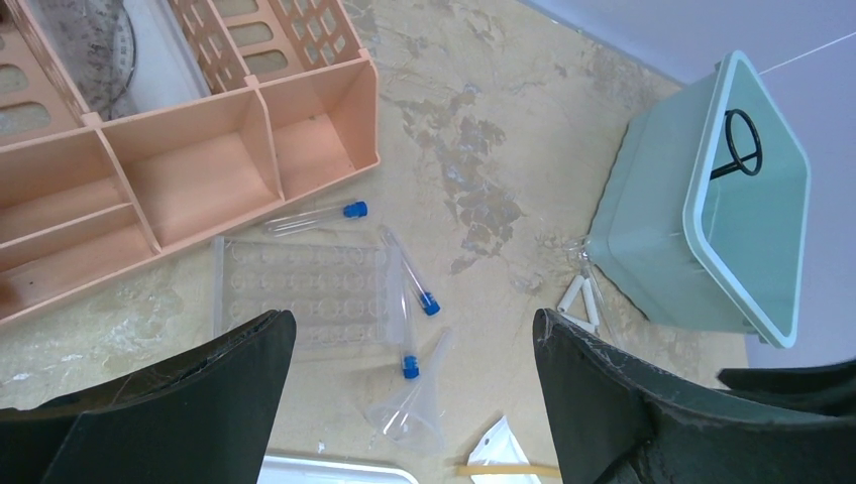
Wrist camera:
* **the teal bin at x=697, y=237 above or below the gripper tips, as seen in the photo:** above
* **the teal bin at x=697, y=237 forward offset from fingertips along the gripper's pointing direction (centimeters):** 18
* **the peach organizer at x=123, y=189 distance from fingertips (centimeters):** 18
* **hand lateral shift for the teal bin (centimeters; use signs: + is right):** +24
